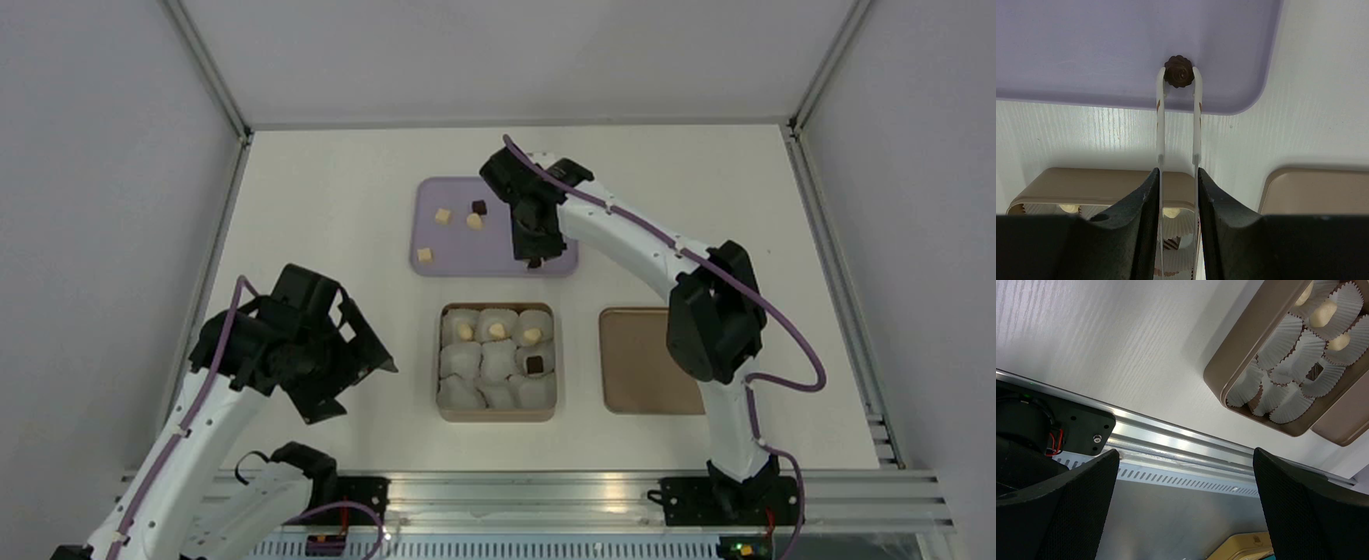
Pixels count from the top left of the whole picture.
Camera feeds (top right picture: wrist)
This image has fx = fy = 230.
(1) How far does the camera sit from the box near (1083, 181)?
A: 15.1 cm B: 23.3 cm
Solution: B: 23.3 cm
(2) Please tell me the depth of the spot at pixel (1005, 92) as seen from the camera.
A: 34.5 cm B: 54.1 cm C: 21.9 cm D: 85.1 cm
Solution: C: 21.9 cm
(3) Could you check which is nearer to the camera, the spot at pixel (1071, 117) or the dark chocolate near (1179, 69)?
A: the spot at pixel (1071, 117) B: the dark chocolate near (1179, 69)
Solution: B: the dark chocolate near (1179, 69)
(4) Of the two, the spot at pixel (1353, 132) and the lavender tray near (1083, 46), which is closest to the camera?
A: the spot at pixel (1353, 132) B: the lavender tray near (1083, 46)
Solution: B: the lavender tray near (1083, 46)
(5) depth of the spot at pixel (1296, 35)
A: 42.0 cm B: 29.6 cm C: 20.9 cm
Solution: C: 20.9 cm
